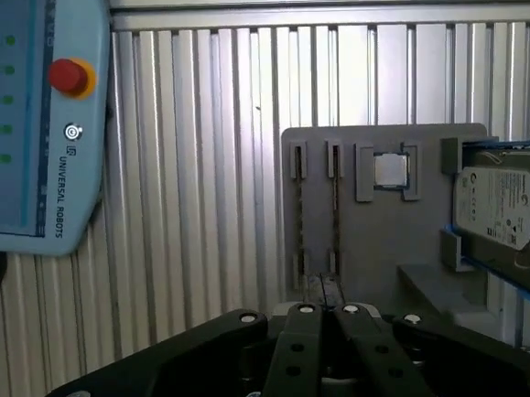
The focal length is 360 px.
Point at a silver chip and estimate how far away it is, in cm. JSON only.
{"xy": [392, 170], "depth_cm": 35.4}
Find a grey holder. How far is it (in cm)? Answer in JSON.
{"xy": [384, 226], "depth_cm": 36.7}
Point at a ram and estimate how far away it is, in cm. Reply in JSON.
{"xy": [334, 217], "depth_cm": 36.2}
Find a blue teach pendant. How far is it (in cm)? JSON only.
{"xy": [45, 108], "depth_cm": 33.5}
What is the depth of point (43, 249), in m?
0.345
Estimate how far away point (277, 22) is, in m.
0.356
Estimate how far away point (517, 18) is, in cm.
35.6
